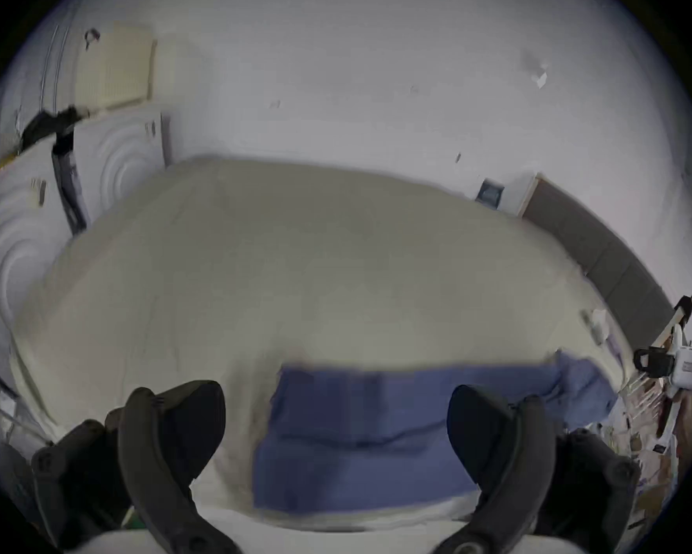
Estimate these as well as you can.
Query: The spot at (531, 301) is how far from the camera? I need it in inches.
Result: 17.6 inches
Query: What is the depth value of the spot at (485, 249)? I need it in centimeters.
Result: 59.4 centimeters
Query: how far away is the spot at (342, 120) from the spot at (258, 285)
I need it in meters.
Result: 0.956 meters
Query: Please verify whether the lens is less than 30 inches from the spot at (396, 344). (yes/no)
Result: Yes
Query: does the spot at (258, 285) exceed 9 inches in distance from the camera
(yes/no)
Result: Yes
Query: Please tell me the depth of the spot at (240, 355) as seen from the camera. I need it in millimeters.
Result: 242 millimeters
